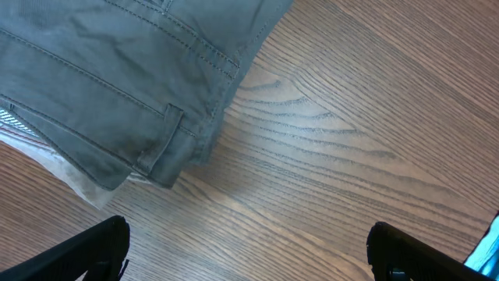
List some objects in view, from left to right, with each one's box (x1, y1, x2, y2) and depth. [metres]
- gray folded pants: [0, 0, 292, 190], 0.155 m
- white cloth: [0, 123, 121, 209], 0.208 m

